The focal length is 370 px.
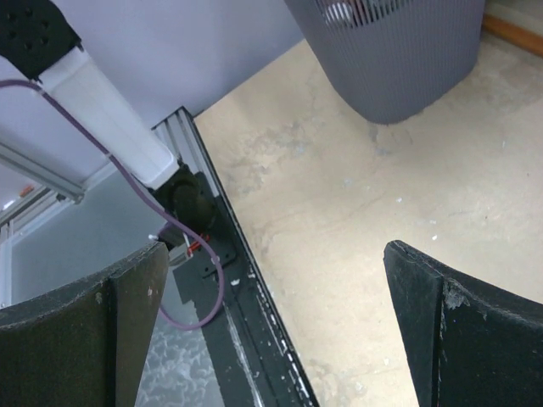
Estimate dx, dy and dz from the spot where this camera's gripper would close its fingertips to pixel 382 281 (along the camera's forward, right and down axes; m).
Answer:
(0.318, 0.141, 0.083)

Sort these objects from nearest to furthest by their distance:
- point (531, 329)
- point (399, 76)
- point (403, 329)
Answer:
point (531, 329) < point (403, 329) < point (399, 76)

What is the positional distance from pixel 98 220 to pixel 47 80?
436 mm

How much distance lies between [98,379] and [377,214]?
18.07 inches

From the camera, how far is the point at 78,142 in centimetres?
76.1

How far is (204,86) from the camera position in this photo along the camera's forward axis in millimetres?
777

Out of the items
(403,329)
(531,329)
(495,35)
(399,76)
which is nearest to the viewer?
(531,329)

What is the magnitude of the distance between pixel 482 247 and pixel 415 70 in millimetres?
237

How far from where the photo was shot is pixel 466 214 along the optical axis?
1.501 ft

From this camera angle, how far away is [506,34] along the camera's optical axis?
1.710ft

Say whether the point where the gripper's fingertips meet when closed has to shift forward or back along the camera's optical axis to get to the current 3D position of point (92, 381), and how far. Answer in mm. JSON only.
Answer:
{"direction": "back", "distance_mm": 59}

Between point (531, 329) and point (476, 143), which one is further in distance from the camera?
point (476, 143)

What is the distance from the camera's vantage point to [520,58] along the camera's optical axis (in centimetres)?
51.4

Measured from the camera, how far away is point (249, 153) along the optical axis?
0.660 metres

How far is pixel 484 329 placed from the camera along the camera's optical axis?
76 mm

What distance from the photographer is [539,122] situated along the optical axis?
466 mm

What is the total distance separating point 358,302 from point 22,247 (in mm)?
766

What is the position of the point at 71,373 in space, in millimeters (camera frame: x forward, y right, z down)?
(81, -45, 38)

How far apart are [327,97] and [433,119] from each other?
0.186m

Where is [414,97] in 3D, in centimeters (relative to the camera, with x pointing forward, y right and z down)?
(51.7, 20.3, -15.0)

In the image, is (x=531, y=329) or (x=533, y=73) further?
(x=533, y=73)

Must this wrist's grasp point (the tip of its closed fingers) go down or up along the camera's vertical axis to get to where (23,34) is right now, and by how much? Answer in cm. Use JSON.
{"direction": "up", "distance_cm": 17.0}

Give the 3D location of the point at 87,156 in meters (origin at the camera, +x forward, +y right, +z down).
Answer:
(0.794, -0.395, -0.101)

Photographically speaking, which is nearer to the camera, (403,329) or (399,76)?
(403,329)

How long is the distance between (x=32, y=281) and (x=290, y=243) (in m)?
0.575

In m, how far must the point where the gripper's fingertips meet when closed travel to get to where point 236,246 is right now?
0.440

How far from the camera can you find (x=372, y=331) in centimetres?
44.7
